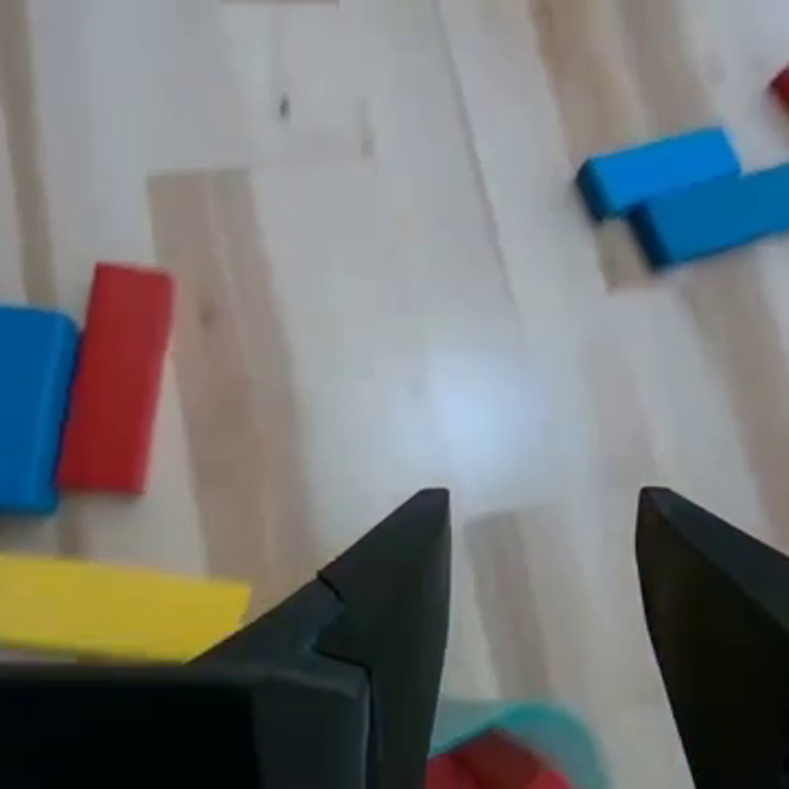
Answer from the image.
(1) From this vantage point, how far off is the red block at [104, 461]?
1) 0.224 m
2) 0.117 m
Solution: 1) 0.224 m
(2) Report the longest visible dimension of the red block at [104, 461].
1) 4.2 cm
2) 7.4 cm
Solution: 2) 7.4 cm
